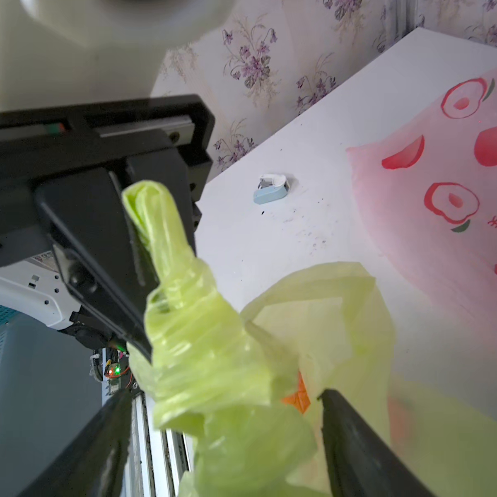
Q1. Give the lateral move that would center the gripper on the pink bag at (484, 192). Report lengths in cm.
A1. right: 33.4 cm

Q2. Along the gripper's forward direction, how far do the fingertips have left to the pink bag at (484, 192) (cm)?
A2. 28.8 cm

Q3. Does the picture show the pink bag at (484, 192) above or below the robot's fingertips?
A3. above

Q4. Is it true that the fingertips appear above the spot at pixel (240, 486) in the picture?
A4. yes

